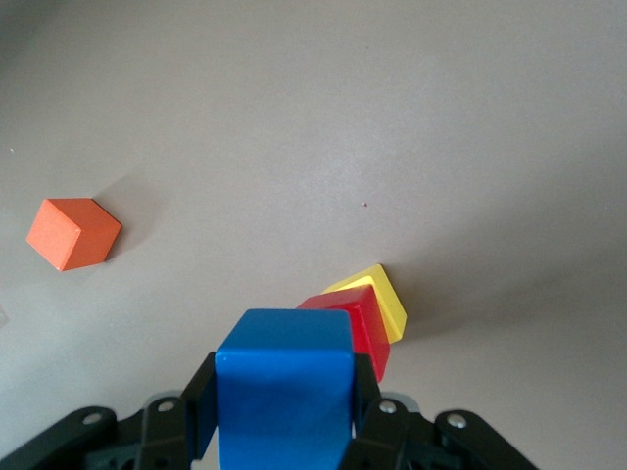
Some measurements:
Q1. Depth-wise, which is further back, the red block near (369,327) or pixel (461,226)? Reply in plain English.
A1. That's pixel (461,226).

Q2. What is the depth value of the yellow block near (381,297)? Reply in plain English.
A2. Depth: 26.3 centimeters.

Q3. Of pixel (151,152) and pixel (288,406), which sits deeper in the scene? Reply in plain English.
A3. Pixel (151,152) is more distant.

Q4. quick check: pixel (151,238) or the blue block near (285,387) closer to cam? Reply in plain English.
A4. The blue block near (285,387) is in front.

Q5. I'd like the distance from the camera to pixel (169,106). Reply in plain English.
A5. About 35.2 centimeters.

